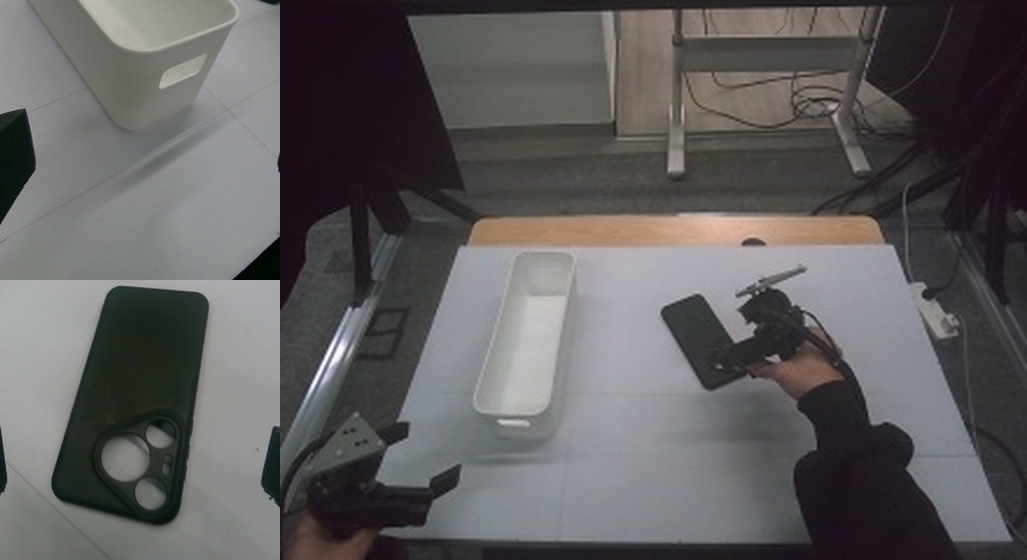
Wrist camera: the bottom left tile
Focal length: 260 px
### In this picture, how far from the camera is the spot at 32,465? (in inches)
about 6.6 in

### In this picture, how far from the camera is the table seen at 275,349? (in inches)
about 7.6 in

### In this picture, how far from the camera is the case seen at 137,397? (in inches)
about 6.7 in

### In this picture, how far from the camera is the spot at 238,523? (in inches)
about 6.1 in

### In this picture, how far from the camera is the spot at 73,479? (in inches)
about 6.1 in

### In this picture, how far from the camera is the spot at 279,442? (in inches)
about 3.6 in

